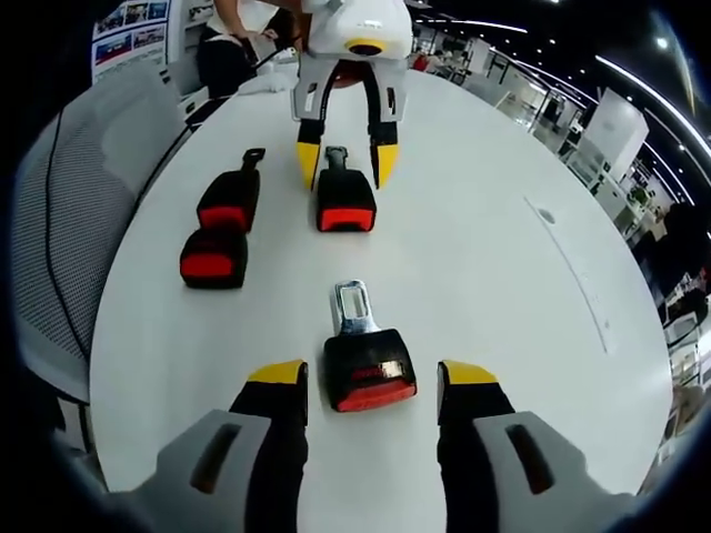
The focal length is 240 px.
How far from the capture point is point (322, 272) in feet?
0.597

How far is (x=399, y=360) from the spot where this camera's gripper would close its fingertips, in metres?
0.021

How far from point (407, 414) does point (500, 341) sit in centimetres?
10.4

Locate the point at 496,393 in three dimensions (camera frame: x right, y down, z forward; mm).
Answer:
(52, 50, 72)

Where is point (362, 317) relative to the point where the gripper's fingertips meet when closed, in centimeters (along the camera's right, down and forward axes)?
(-0.4, -2.8, 2.8)

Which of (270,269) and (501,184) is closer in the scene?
(270,269)

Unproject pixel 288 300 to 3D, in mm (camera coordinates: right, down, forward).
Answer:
(-54, 25, 163)

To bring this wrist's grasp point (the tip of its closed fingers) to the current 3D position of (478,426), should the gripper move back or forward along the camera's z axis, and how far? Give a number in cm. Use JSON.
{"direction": "back", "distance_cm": 7.1}

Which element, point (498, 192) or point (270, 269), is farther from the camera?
point (498, 192)

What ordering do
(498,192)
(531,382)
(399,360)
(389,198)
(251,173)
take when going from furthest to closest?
(498,192) → (389,198) → (251,173) → (531,382) → (399,360)

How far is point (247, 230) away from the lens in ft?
0.603

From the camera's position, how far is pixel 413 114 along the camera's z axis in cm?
43.7

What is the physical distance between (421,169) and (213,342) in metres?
0.309

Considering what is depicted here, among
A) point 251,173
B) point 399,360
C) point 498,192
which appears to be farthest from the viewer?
point 498,192

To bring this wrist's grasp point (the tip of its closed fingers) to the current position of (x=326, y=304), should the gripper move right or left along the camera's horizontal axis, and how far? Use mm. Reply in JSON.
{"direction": "left", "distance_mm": 30}

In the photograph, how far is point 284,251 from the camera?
18.7 cm

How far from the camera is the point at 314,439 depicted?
0.364 ft

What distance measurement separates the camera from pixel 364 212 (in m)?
0.191

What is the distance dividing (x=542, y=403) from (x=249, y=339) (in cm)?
25.0

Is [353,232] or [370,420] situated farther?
[353,232]

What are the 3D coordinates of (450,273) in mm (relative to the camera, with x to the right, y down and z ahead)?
(80, 7, 204)

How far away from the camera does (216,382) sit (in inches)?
4.60

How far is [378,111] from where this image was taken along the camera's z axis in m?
0.179

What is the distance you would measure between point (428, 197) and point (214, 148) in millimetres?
316

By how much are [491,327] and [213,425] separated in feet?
0.670

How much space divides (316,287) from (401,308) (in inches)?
2.62

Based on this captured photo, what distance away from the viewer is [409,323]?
6.65 inches
